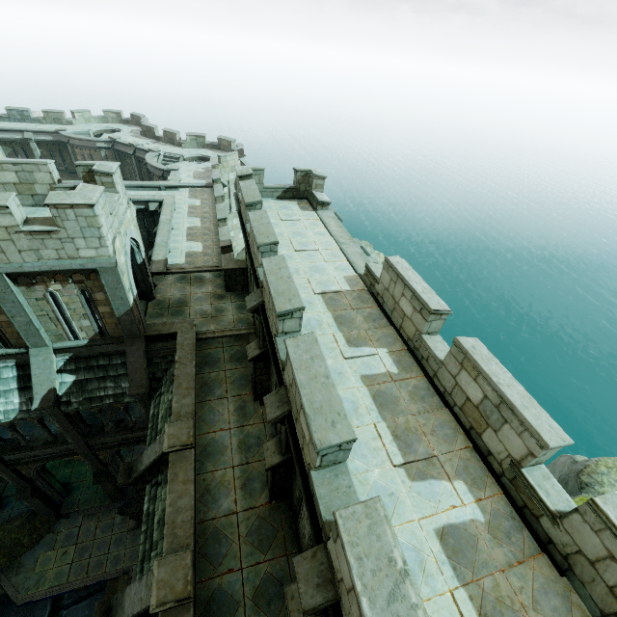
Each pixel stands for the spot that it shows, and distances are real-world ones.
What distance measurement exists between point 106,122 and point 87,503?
4604 cm

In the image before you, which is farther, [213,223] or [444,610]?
[213,223]

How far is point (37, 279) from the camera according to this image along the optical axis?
10242mm

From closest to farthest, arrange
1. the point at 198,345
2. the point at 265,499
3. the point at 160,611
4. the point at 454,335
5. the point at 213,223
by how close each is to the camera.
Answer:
the point at 160,611
the point at 265,499
the point at 198,345
the point at 213,223
the point at 454,335

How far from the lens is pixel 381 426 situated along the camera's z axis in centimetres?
618

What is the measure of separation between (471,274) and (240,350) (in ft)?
218

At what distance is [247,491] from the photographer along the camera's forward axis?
9.31 metres

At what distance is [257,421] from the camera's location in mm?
11055

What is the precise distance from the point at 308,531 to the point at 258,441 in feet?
13.1

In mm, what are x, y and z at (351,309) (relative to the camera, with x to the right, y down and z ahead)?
(1246, 42, 8961)

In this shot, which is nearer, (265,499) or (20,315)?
(265,499)

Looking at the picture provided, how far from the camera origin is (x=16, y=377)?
39.2ft

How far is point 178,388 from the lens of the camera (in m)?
11.0

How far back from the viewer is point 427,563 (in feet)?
14.9

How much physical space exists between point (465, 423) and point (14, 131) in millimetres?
51842

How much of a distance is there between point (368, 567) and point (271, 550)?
20.6ft

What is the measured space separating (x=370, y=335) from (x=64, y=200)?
954 cm

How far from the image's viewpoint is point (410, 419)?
6363 millimetres

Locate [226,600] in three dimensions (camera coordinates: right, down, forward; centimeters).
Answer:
(-199, 705, 746)

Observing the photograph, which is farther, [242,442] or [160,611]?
[242,442]

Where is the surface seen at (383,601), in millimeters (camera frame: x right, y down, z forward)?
(778, 3045, 3211)

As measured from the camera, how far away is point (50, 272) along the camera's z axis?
10156 mm

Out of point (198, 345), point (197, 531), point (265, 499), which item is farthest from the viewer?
point (198, 345)
